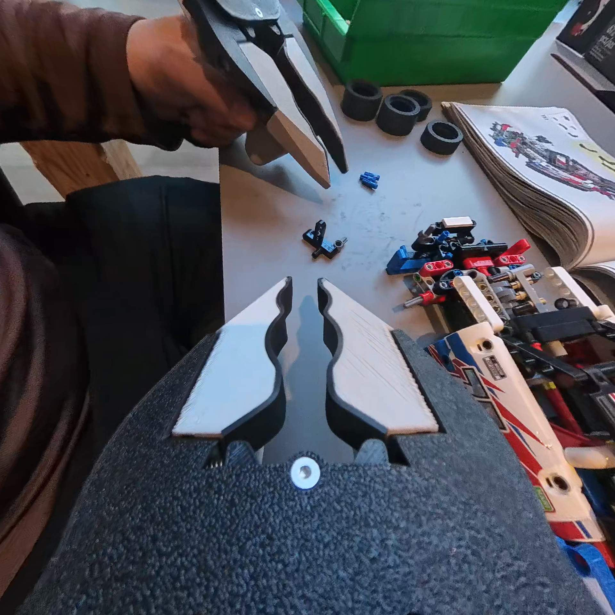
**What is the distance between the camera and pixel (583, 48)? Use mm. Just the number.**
472

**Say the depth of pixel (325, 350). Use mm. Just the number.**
176

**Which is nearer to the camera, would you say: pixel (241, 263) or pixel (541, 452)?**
pixel (541, 452)

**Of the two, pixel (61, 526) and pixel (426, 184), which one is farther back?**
pixel (426, 184)

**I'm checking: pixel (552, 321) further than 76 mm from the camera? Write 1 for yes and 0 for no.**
1

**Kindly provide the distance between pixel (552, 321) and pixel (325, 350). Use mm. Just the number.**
130

